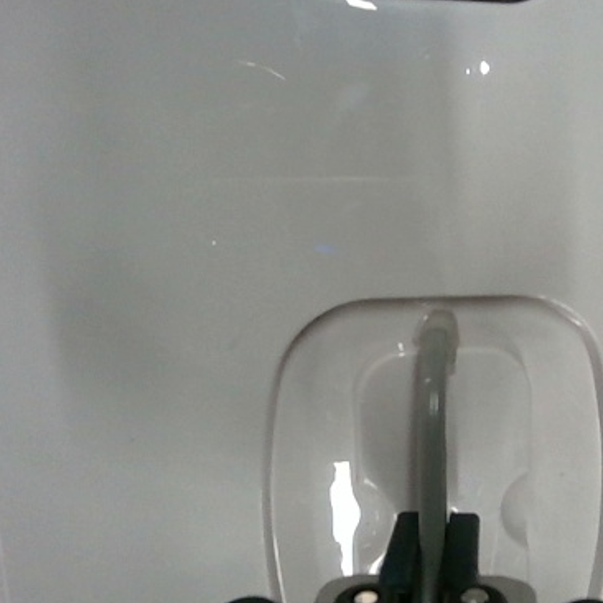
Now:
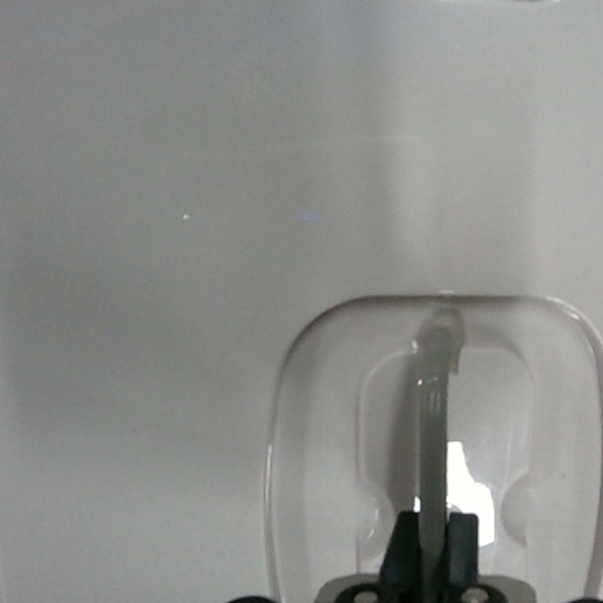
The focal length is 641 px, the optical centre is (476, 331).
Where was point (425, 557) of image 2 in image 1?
on the gripper
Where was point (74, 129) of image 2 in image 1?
out of view
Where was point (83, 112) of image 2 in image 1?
out of view
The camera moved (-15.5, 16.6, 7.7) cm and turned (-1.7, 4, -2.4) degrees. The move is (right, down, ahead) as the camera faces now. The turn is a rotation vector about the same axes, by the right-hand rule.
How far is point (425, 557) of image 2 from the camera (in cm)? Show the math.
In image 1: it moves with the camera, so can't triangulate
Depth ≈ 14.4 cm
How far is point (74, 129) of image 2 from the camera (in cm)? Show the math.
In image 1: out of view, so can't triangulate
Depth ≈ 14.5 cm
